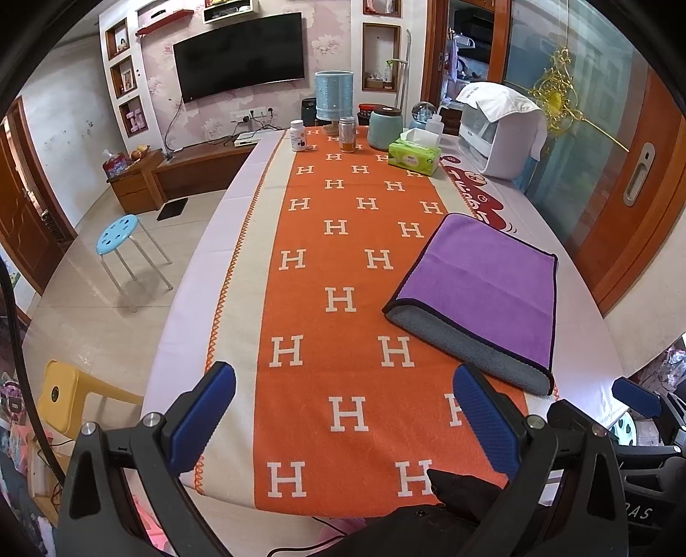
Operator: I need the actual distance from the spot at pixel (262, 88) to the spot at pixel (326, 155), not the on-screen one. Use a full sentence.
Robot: In the real scene, the spot at pixel (262, 88) and the spot at pixel (326, 155) are separated by 169.3 centimetres, point to point.
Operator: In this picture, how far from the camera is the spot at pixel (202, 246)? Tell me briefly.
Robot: The depth of the spot at pixel (202, 246) is 48.8 centimetres.
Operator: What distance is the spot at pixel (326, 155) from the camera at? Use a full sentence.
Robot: The spot at pixel (326, 155) lies at roughly 73.5 centimetres from the camera.
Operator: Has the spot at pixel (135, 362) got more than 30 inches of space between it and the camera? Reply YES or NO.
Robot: YES
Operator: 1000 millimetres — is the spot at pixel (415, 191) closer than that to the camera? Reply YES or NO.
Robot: YES
